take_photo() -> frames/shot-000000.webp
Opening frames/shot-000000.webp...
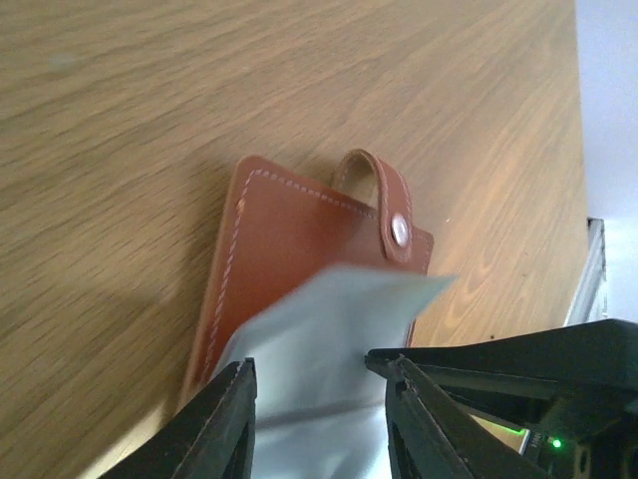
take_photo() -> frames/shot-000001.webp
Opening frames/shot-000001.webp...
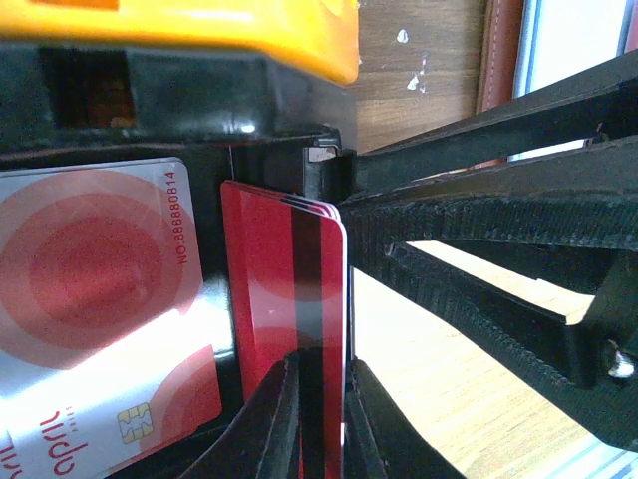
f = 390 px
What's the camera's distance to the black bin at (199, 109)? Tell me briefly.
41 mm, roughly.
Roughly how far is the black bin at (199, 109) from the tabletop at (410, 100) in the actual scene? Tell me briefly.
roughly 118 mm
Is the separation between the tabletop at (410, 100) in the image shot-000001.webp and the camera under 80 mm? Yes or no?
no
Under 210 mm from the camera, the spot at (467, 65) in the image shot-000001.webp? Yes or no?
yes
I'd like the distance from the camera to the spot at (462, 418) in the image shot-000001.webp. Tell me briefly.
Its depth is about 203 mm.
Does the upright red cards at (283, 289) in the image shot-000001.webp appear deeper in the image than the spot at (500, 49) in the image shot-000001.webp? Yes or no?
no
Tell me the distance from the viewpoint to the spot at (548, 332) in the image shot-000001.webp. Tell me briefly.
The spot at (548, 332) in the image shot-000001.webp sits about 89 mm away.
